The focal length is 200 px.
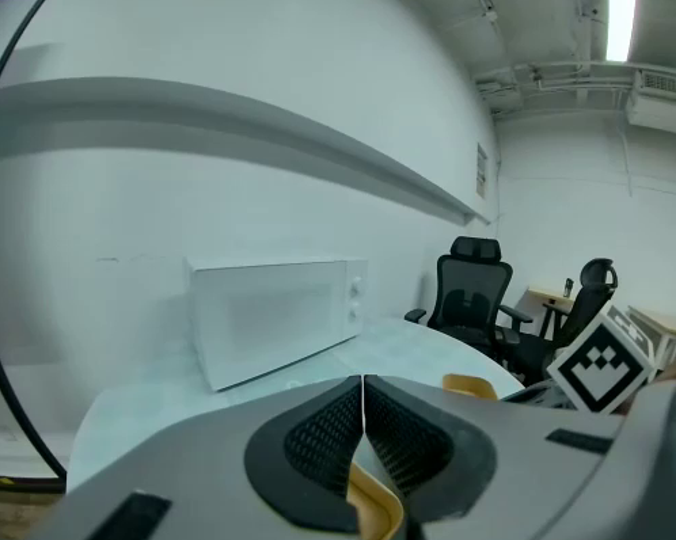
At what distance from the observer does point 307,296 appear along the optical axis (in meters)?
0.47

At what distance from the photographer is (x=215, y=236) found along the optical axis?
2.179 feet

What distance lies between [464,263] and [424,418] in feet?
4.91

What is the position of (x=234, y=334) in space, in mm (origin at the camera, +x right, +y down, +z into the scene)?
(-199, 121, 362)

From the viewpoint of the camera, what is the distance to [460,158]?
142.6 cm

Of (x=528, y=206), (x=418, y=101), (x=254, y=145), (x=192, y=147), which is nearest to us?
(x=192, y=147)

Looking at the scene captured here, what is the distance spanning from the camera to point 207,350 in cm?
32.8

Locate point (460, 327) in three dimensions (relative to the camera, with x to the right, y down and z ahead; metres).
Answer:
(0.832, 0.395, 1.219)

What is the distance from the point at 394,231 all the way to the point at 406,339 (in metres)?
0.80

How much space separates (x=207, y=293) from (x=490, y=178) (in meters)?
2.94

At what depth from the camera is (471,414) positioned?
57 millimetres

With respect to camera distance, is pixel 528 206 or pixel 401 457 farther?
pixel 528 206

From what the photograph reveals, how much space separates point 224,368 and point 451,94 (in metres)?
2.21

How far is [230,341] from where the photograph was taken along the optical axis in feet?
1.17

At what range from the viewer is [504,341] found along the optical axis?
0.81m

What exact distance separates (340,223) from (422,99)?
1.00 metres

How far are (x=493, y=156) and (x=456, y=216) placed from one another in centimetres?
128.8

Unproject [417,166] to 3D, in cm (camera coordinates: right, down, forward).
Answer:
(44.6, -60.4, 105.4)

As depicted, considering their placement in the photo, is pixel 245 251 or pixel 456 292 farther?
pixel 456 292

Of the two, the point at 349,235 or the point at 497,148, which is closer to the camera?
the point at 349,235

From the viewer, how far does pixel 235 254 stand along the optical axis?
0.72 metres

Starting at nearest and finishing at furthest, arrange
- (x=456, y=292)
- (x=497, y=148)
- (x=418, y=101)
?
(x=418, y=101) < (x=456, y=292) < (x=497, y=148)

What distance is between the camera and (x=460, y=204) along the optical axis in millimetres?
1589
